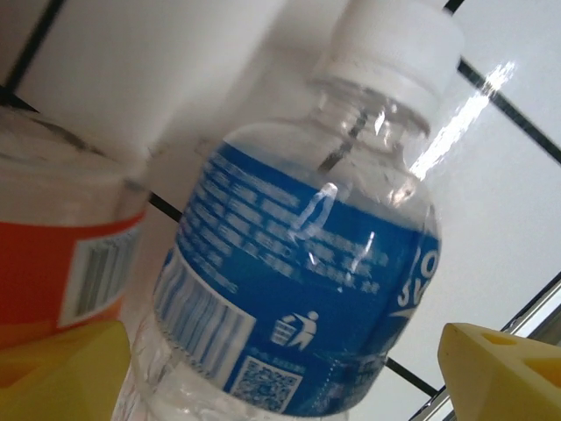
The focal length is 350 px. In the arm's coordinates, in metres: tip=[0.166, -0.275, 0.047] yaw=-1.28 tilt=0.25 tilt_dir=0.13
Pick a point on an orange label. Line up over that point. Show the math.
Orange label: at (38, 289)
Where the gripper would land: (284, 338)
Error right in the image ≈ -0.050 m
Error up in the image ≈ 0.024 m
Image right, in the arm's axes = (cos(yaw), sin(yaw)) = (cos(-1.28), sin(-1.28)) = (0.287, -0.958)
Image up, in the arm's axes = (-sin(yaw), cos(yaw)) = (0.958, 0.287)
Move = error right · image right + error up · image up = -0.050 · (0.287, -0.958) + 0.024 · (0.958, 0.287) = (0.009, 0.055) m
Target = tip + move = (0.166, -0.275) + (0.009, 0.055) = (0.175, -0.220) m
Length of the move = √(0.009² + 0.055²) = 0.056 m
Lined up before moving (within 0.02 m)? 0.056 ≥ 0.02, so no
